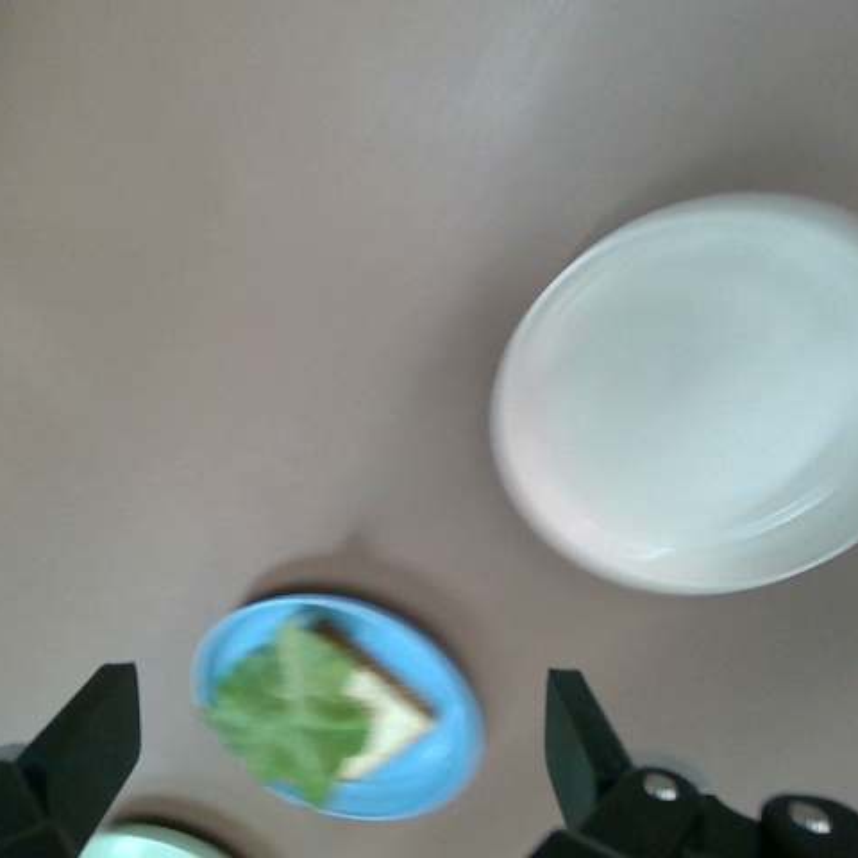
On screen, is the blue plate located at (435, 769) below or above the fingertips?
Below.
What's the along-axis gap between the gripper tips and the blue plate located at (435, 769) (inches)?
11.6 inches.
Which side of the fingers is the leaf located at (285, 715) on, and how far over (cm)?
Left: 6.0 centimetres.
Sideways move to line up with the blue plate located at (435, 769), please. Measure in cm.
Right: 4.2 centimetres.
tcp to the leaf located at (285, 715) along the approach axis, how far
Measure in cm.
28.2 centimetres.
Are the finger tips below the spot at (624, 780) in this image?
No.
